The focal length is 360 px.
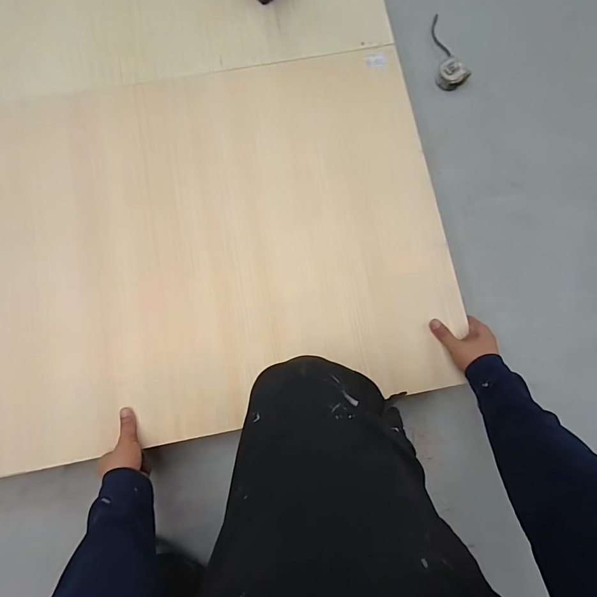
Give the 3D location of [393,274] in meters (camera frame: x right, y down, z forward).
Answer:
(0.171, -0.042, 0.649)

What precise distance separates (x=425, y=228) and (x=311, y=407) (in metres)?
0.413

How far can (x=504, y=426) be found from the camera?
1.585 ft

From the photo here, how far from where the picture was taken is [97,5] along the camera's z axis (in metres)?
0.719

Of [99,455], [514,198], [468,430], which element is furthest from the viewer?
[514,198]

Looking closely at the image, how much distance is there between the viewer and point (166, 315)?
24.89 inches

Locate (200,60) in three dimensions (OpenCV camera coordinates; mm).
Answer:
(-187, -454, 706)

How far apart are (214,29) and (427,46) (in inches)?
18.05

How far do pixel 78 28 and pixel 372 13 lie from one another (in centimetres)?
56.6

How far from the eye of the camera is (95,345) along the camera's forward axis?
61.9 centimetres

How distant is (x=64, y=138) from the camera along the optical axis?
688 millimetres

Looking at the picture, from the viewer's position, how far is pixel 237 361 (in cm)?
62.0

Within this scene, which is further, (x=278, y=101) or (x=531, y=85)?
(x=531, y=85)

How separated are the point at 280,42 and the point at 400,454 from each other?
29.46 inches

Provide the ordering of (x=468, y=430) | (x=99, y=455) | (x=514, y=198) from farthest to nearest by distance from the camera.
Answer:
(x=514, y=198), (x=468, y=430), (x=99, y=455)

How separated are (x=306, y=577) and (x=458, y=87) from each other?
0.915 metres

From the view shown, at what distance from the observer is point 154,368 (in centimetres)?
61.8

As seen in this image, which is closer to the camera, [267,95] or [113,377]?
[113,377]

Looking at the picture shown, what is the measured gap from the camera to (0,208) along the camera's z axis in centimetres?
67.2

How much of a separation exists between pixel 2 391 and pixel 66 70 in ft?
1.954

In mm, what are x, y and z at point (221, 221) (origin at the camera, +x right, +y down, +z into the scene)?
(-140, -141, 668)

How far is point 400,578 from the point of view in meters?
0.330

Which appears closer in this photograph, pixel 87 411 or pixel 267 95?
pixel 87 411
